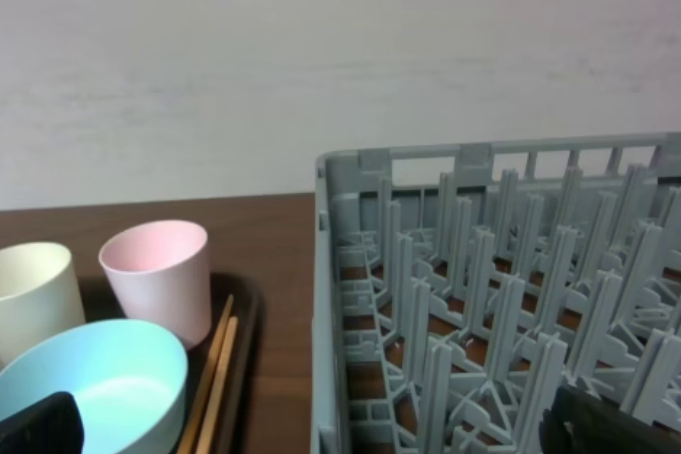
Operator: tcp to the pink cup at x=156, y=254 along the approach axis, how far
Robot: 27.1 centimeters
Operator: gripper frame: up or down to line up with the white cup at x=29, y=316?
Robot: down
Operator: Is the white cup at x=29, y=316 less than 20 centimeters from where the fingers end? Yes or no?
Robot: no
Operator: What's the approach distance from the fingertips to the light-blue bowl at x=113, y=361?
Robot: 20.1 centimeters
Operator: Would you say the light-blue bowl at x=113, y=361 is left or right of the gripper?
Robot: left
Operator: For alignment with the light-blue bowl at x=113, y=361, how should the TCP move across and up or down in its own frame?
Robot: left by 13.7 centimeters and down by 13.4 centimeters
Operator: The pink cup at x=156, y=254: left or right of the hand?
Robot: left
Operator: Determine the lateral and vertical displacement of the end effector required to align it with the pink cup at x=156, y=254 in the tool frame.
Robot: left by 12.1 centimeters and down by 8.2 centimeters
